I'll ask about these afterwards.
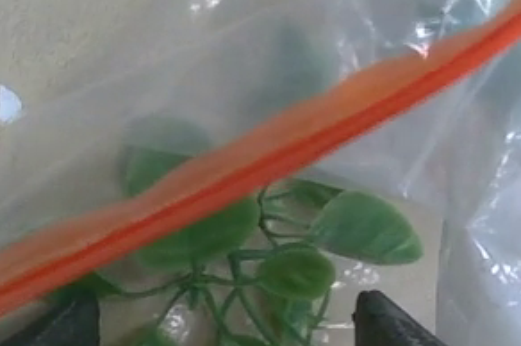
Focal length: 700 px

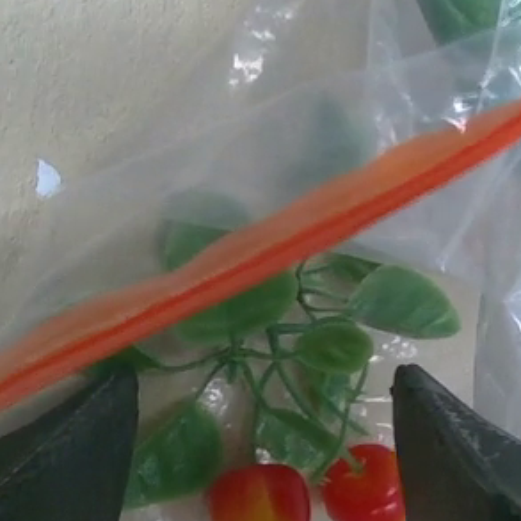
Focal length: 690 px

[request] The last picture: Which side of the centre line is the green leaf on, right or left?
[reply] right
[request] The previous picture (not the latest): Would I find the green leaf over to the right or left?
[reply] right
